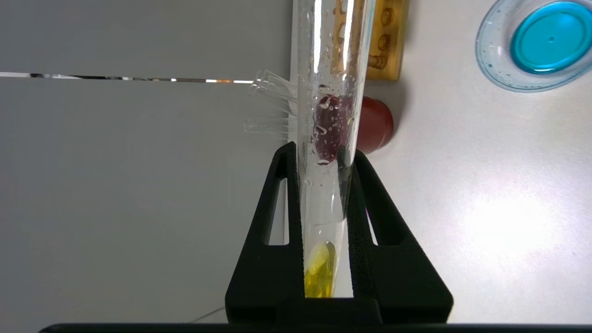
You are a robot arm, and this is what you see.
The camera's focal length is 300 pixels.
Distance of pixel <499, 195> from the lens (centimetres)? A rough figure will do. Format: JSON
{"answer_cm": 31}
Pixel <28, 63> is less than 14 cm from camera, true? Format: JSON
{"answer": false}
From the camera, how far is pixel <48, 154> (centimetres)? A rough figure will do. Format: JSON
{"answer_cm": 34}
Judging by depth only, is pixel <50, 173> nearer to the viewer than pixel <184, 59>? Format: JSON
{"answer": true}
